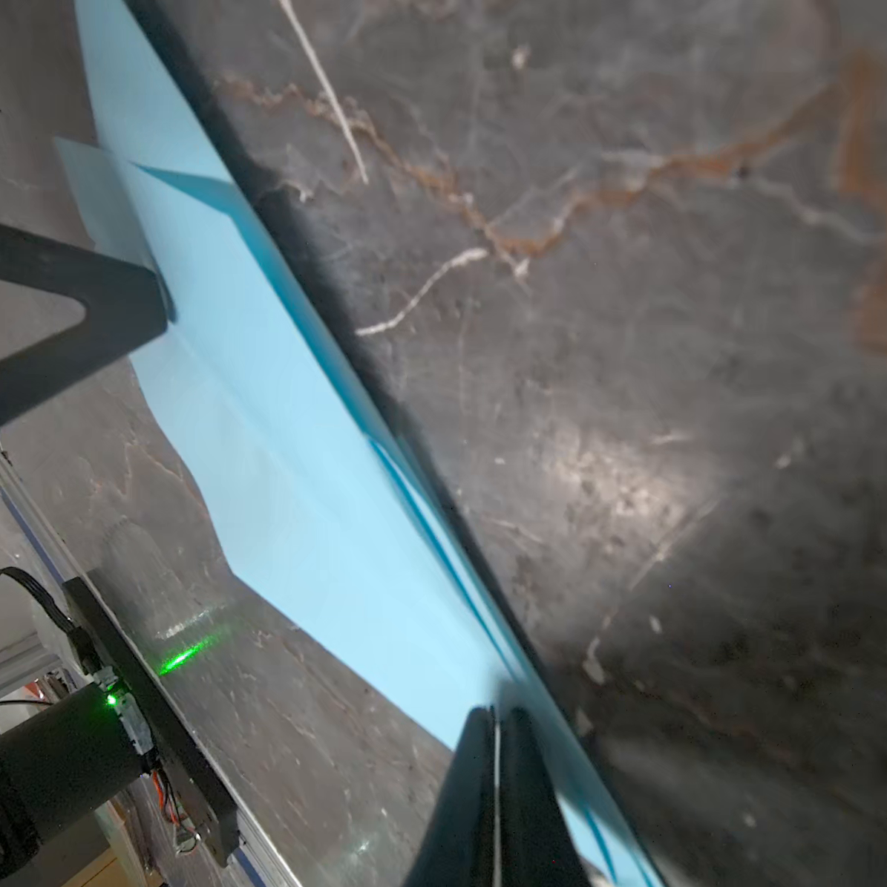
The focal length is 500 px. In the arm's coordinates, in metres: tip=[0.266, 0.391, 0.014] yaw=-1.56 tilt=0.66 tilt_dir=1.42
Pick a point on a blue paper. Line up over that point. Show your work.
Blue paper: at (329, 524)
Where the gripper would land: (505, 717)
Gap right in the image ≈ -0.048 m
Gap up in the image ≈ 0.025 m
Image right, in the arm's axes = (cos(yaw), sin(yaw)) = (cos(-1.56), sin(-1.56)) = (0.011, -1.000)
Image up, in the arm's axes = (-sin(yaw), cos(yaw)) = (1.000, 0.011)
Move = gap right * image right + gap up * image up = -0.048 * (0.011, -1.000) + 0.025 * (1.000, 0.011) = (0.024, 0.048) m
Goal = tip + move = (0.266, 0.391) + (0.024, 0.048) = (0.290, 0.439) m
Length of the move = sqrt(0.024^2 + 0.048^2) = 0.054 m
Already lined up (within 0.02 m)? 0.054 >= 0.02, so no
